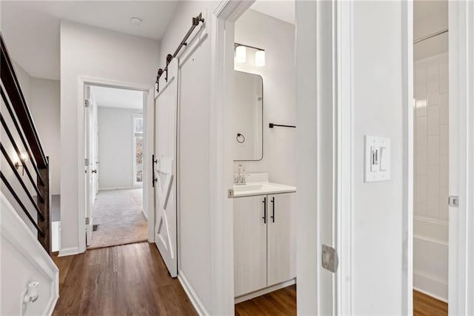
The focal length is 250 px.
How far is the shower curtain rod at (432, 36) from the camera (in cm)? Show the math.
Edges: (413, 42), (448, 30)
Real span ≈ 33.2 cm
Span in the image = √((448 - 413)² + (42 - 30)²) = 37 px
Distance from the camera = focal length × real span / span in the image = 250 × 33.2 / 37 = 224.3 cm
